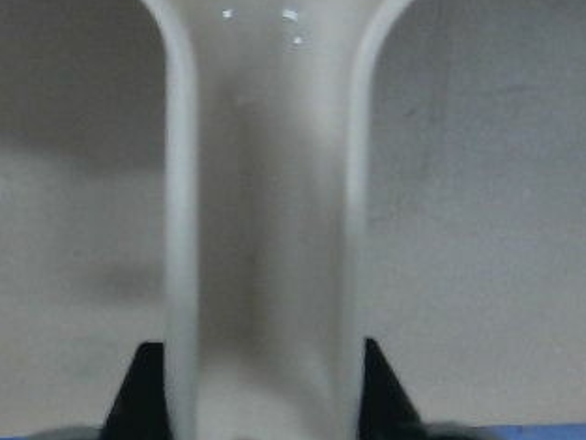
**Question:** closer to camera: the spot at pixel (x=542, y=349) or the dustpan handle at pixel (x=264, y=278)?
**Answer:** The dustpan handle at pixel (x=264, y=278)

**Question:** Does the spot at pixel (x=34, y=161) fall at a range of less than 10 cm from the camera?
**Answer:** No

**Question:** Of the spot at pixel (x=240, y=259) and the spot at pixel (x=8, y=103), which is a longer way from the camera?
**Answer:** The spot at pixel (x=8, y=103)

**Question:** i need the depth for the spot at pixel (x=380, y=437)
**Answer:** 12.4 cm

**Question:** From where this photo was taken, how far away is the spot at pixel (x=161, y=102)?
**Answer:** 21.3 cm

